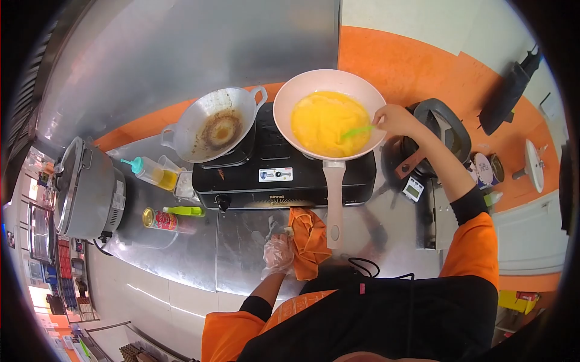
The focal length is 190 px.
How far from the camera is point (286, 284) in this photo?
0.542 metres

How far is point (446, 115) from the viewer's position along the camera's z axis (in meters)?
0.493

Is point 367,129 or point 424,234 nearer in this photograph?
point 367,129

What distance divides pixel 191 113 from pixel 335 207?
54.7cm

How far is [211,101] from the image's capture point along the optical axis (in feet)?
1.820

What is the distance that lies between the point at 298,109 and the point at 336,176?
257mm

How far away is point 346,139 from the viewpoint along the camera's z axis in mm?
474

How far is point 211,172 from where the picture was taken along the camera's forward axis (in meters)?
0.557

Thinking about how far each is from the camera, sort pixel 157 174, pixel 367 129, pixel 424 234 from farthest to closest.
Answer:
pixel 157 174 → pixel 424 234 → pixel 367 129

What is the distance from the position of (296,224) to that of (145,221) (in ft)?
1.808

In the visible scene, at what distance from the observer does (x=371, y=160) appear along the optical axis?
516mm

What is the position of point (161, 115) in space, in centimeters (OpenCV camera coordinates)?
(-77.0, -43.1, 86.2)

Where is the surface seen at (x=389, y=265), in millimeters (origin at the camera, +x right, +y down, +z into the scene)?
(329, 257, 512)

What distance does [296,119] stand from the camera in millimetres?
521

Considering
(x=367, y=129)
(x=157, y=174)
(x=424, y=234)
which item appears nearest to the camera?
(x=367, y=129)

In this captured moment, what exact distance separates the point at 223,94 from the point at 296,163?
0.347 m

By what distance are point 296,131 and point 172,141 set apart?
1.274 ft

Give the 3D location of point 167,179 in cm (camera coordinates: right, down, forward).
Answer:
(-53.6, -3.5, 68.7)

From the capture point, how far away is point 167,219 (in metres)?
0.588

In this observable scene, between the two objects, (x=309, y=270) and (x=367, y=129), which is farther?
(x=309, y=270)

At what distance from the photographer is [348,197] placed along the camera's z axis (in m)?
0.535

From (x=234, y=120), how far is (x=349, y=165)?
1.305 ft

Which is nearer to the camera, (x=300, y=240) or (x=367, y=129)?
(x=367, y=129)
